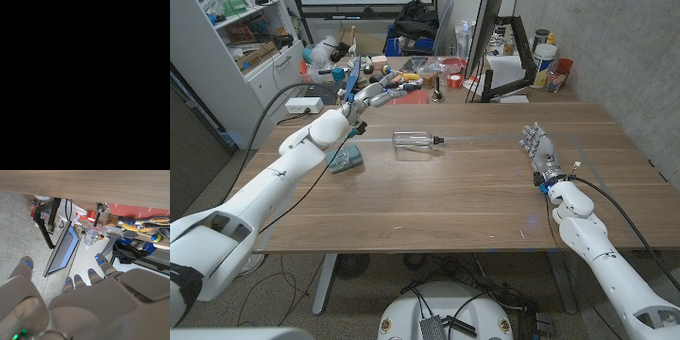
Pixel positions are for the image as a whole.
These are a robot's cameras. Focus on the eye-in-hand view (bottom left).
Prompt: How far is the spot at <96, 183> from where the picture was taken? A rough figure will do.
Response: 36 centimeters

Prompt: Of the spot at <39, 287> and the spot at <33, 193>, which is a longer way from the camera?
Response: the spot at <39, 287>

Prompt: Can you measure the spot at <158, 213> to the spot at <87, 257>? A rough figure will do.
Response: 187 centimeters

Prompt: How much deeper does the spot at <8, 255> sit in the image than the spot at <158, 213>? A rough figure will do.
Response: 41 centimeters

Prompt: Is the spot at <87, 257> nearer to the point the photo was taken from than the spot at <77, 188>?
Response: nope

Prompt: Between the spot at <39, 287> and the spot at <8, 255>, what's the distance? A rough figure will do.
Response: 81 centimeters

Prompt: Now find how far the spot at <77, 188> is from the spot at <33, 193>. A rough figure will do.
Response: 34 centimeters

